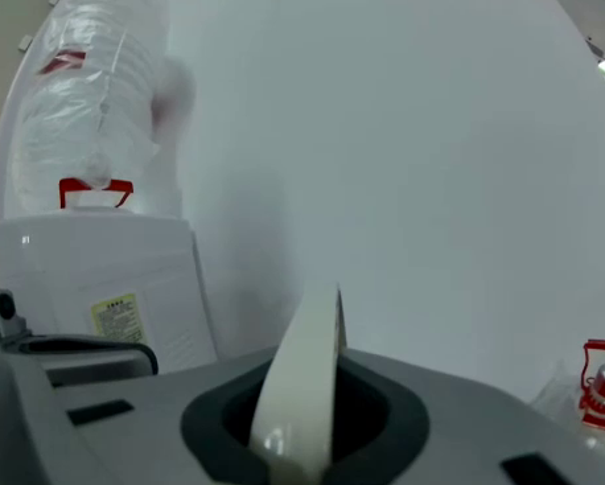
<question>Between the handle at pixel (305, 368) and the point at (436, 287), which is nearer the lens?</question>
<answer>handle at pixel (305, 368)</answer>
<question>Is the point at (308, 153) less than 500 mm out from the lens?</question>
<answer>yes</answer>
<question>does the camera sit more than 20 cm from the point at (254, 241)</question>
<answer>yes</answer>
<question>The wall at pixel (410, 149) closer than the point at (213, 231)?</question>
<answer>yes</answer>
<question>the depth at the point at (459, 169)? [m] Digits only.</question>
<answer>0.243</answer>
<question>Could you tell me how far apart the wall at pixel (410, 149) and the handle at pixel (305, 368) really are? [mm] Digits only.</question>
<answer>306</answer>
